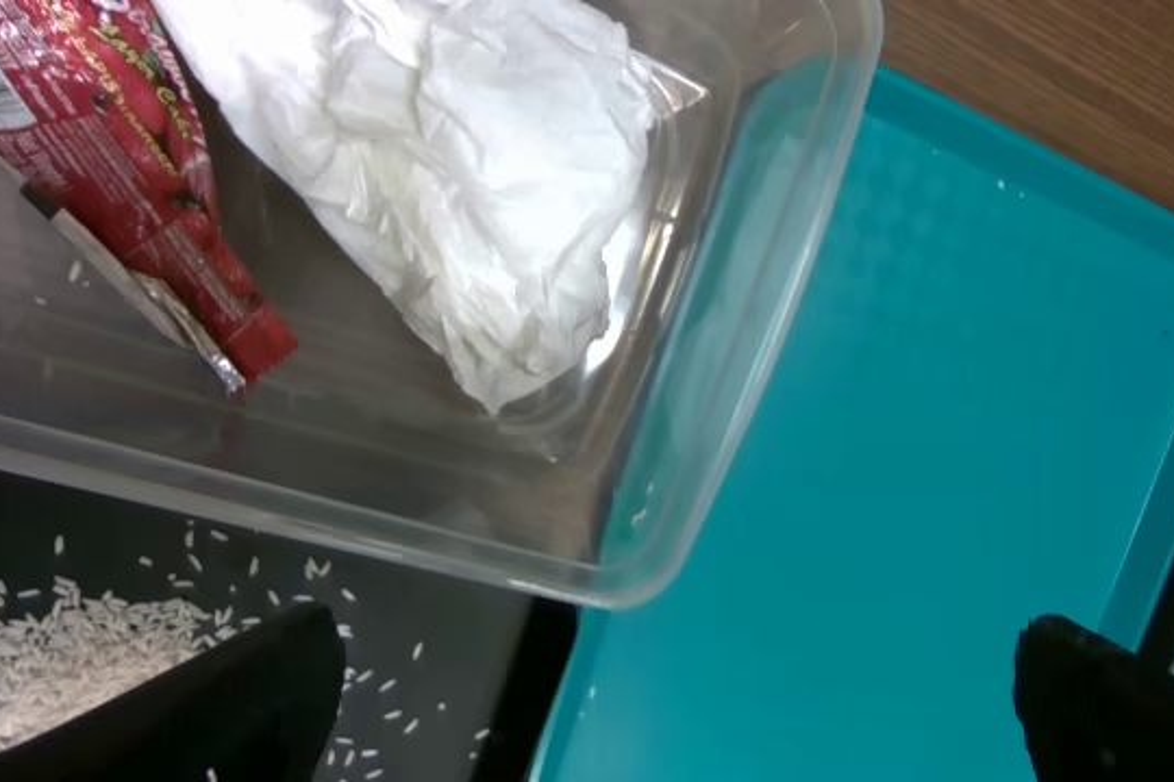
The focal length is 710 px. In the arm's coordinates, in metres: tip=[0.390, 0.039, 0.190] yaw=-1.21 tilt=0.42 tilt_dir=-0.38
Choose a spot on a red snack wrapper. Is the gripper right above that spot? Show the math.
Red snack wrapper: pixel (94, 127)
Spot straight below the gripper: (540, 406)
Offset right in the picture ≈ -0.123 m
Offset up in the picture ≈ 0.090 m
Picture right, in the arm's axes = (cos(yaw), sin(yaw)) = (cos(-1.21), sin(-1.21)) = (0.353, -0.936)
Picture up, in the arm's axes = (-sin(yaw), cos(yaw)) = (0.936, 0.353)
Move = offset right * picture right + offset up * picture up = -0.123 * (0.353, -0.936) + 0.090 * (0.936, 0.353) = (0.041, 0.147) m
Target = tip + move = (0.390, 0.039) + (0.041, 0.147) = (0.431, 0.186) m
Length of the move = sqrt(0.041^2 + 0.147^2) = 0.153 m
Lined up (within 0.02 m)? 0.153 >= 0.02, so no
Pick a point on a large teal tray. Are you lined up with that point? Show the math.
Large teal tray: pixel (972, 459)
Spot straight below the gripper: (540, 406)
Offset right in the picture ≈ 0.206 m
Offset up in the picture ≈ -0.035 m
Picture right, in the arm's axes = (cos(yaw), sin(yaw)) = (cos(-1.21), sin(-1.21)) = (0.353, -0.936)
Picture up, in the arm's axes = (-sin(yaw), cos(yaw)) = (0.936, 0.353)
Move = offset right * picture right + offset up * picture up = 0.206 * (0.353, -0.936) + (-0.035) * (0.936, 0.353) = (0.040, -0.205) m
Target = tip + move = (0.390, 0.039) + (0.040, -0.205) = (0.430, -0.166) m
Length of the move = sqrt(0.040^2 + (-0.205)^2) = 0.209 m
Lined up (within 0.02 m)? 0.209 >= 0.02, so no
